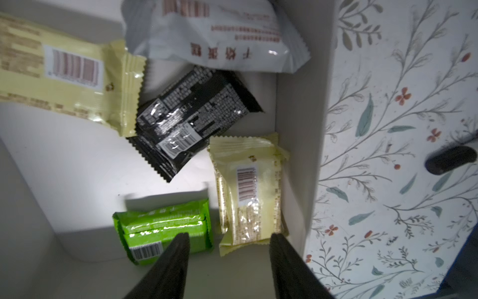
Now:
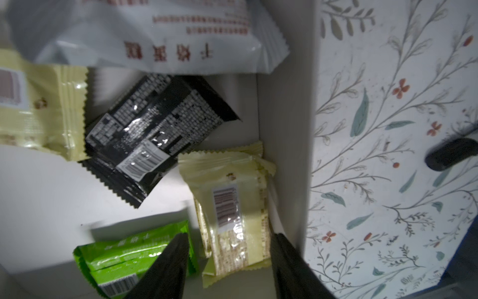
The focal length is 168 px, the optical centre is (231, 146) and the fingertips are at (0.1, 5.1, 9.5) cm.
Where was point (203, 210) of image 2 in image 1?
[225, 187]
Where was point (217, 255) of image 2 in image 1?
[235, 226]
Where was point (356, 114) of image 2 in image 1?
[361, 116]
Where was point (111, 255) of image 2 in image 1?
[143, 221]
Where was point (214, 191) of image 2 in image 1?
[237, 169]
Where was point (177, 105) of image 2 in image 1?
[215, 95]
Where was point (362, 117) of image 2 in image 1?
[366, 120]
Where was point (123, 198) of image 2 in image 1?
[158, 172]
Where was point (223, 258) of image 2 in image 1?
[240, 229]
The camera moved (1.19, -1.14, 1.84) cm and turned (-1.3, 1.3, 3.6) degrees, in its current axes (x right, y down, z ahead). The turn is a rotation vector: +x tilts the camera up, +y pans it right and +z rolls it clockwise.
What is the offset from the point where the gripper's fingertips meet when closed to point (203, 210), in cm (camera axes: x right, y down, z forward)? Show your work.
Same point in image 1: (225, 187)
Lens distortion: small
Corrected for the turn = (225, 187) rotated by (1.3, -1.3, -3.6) degrees = (224, 183)
Shift in y = 183 - 210 = -27 px
Pixels from centre = 183 - 146 = 37 px
Depth = (focal length * move down - pixels from centre * move ahead) / shift = (168 * (-1.14) - 37 * 1.84) / (-27) = (-191.52 - 68.08) / (-27) = -259.6 / (-27) = 9.6 cm
Right of the camera ≈ -1.6 cm
Down from the camera ≈ 3.4 cm
From the fingertips = (right, down, depth) - fingertips = (-1.6, 3.4, 9.6) - (0.1, 5.1, 9.5) = (-1.7, -1.7, 0.1) cm
Would the fingertips close on that exact spot? maybe
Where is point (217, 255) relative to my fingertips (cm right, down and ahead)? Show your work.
Same point in image 1: (235, 226)
Lens distortion: small
Corrected for the turn = (235, 226) rotated by (1.3, -1.3, -3.6) degrees = (236, 221)
Shift in y = 221 - 255 = -34 px
Pixels from centre = 221 - 146 = 75 px
Depth = (focal length * move down - pixels from centre * move ahead) / shift = (168 * (-1.14) - 75 * 1.84) / (-34) = (-191.52 - 138) / (-34) = -329.52 / (-34) = 9.7 cm
Right of the camera ≈ -0.8 cm
Down from the camera ≈ 5.9 cm
From the fingertips = (right, down, depth) - fingertips = (-0.8, 5.9, 9.7) - (0.1, 5.1, 9.5) = (-0.9, 0.8, 0.2) cm
Would the fingertips close on that exact spot? yes
